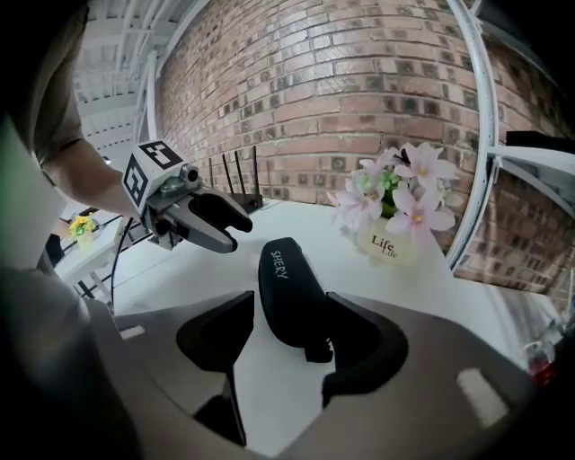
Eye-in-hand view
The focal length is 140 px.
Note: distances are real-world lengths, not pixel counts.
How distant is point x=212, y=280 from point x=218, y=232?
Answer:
Around 13.4 cm.
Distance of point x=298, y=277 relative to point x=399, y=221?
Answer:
Around 12.7 cm.
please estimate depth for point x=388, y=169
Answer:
Around 14.5 cm.
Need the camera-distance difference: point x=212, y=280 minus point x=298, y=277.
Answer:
Around 6.9 cm.
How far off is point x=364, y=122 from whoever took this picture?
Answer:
Around 29.2 cm.
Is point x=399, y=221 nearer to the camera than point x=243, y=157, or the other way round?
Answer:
Point x=399, y=221.
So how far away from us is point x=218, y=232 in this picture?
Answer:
Around 13.3 cm.
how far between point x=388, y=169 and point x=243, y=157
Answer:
Around 60.0 cm.
